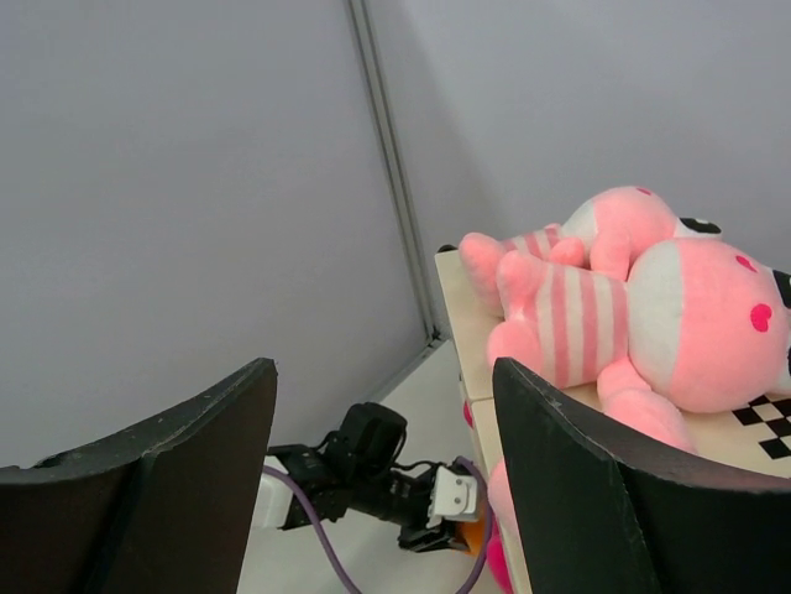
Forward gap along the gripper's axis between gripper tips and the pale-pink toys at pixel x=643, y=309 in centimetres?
10.6 centimetres
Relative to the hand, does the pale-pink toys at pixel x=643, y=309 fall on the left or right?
right
